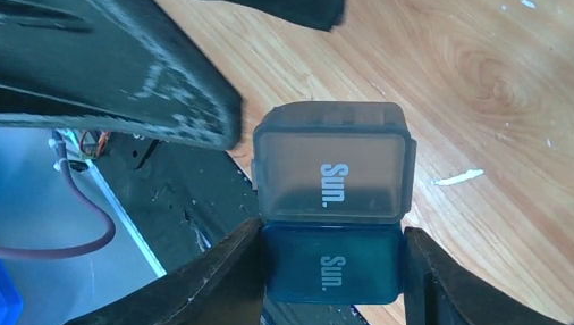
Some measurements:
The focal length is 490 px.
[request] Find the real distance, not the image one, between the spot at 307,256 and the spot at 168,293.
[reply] 0.045 m
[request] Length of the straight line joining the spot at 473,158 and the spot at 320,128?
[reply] 0.188 m
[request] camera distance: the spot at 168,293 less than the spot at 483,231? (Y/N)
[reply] Y
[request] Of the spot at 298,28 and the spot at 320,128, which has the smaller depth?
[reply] the spot at 320,128
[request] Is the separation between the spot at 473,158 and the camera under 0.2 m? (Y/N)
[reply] N
